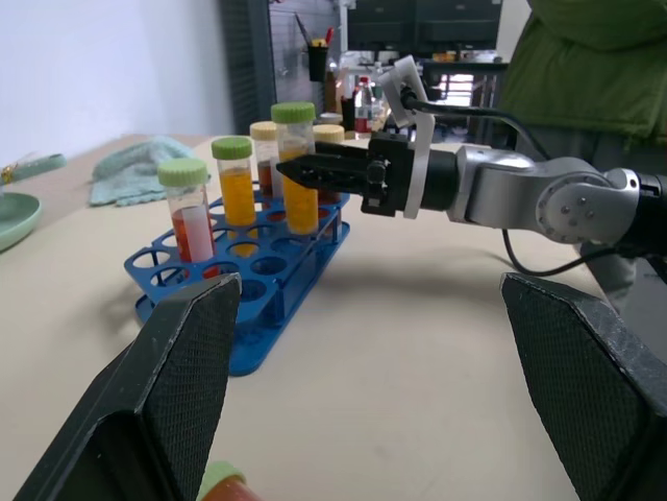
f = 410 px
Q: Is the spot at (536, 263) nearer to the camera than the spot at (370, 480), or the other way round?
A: the spot at (370, 480)
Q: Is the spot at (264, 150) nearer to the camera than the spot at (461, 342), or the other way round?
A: the spot at (461, 342)
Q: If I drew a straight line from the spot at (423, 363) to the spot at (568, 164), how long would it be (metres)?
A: 0.183m
